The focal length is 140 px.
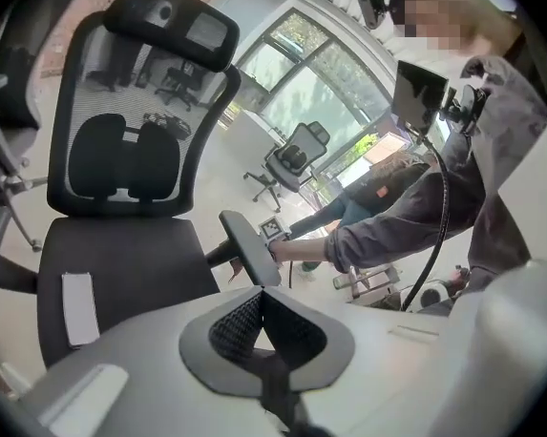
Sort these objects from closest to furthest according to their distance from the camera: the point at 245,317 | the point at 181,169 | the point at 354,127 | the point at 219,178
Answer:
the point at 245,317, the point at 181,169, the point at 219,178, the point at 354,127

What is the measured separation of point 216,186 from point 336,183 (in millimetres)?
2882

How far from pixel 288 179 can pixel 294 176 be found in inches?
8.68

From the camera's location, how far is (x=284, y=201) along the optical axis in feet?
7.467

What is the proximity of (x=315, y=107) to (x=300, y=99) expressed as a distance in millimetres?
298

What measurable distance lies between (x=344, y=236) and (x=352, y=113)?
2.817 meters

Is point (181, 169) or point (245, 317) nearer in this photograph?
point (245, 317)

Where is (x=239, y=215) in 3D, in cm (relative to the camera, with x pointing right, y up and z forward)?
(-10.1, 1.0, 41.5)

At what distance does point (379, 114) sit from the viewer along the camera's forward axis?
1.934 m

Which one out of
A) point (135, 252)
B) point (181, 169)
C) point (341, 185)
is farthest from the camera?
point (341, 185)

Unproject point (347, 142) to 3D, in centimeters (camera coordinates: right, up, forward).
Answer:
(139.9, 140.2, 235.5)

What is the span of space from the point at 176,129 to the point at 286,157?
1641 millimetres

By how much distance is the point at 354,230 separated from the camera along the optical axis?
1.222 ft

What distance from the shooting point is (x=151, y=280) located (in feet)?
0.933

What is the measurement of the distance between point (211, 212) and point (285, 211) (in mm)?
1219

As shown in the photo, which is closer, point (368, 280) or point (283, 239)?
point (283, 239)

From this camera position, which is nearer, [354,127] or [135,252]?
[135,252]

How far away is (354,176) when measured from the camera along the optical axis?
2.937m

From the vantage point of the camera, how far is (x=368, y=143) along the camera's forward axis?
251.6 cm

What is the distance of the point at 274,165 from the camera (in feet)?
5.251

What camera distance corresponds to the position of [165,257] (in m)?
0.351

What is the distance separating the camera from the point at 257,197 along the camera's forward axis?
170.5cm

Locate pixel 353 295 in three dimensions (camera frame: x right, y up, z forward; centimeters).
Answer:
(136.9, -129.3, 211.7)
